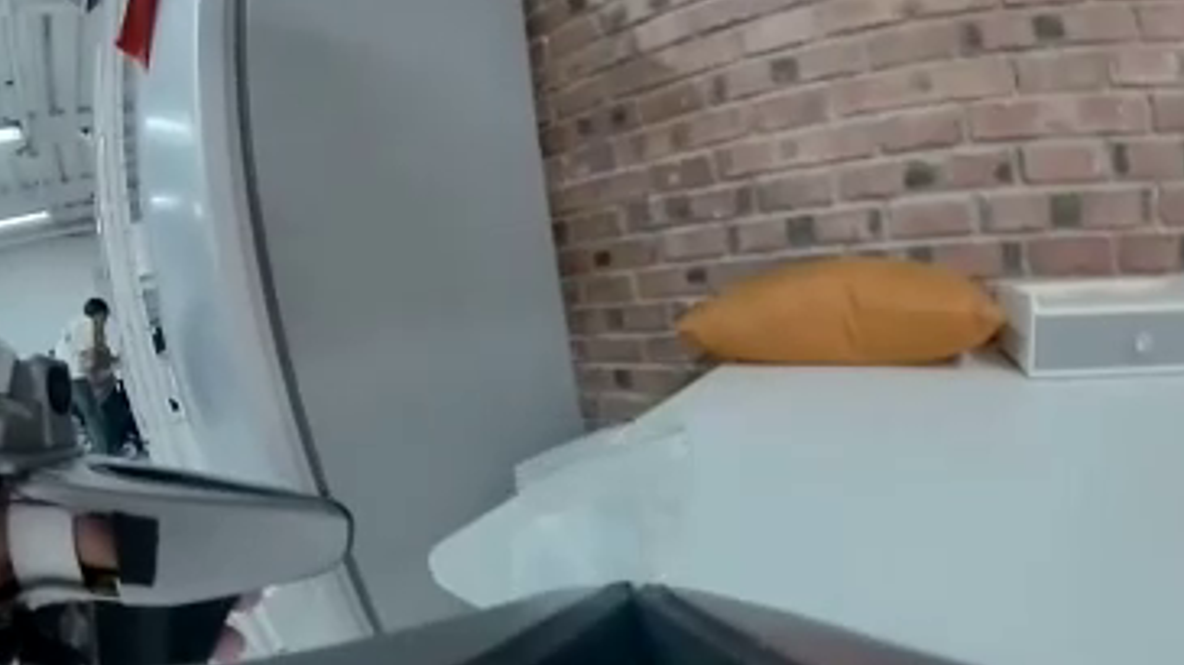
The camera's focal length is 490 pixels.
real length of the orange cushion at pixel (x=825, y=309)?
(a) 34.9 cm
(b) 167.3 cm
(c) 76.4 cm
a
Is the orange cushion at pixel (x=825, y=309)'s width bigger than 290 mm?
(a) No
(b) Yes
a
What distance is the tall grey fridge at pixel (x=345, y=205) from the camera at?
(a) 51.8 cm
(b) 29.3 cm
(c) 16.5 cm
a
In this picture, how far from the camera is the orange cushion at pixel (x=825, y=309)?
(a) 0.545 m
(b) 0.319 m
a
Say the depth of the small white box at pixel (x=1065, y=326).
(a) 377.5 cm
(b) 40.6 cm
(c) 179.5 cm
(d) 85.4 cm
b
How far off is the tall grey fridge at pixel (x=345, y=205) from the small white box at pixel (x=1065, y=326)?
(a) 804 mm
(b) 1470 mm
a
